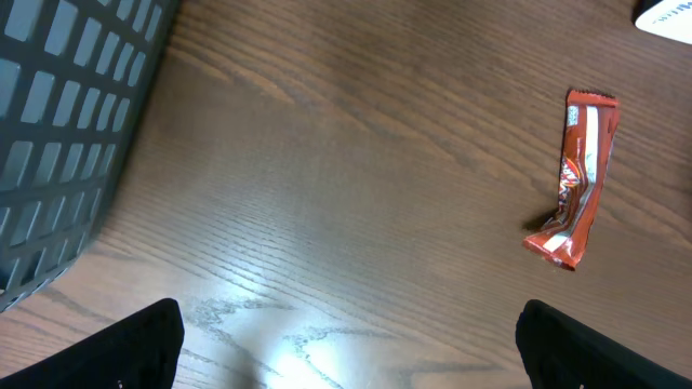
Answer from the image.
1. How much lateral travel brings the tool tip in line with the red-orange candy bar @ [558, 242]?
192 mm right
2. how far ahead along the gripper direction is the red-orange candy bar
approx. 197 mm
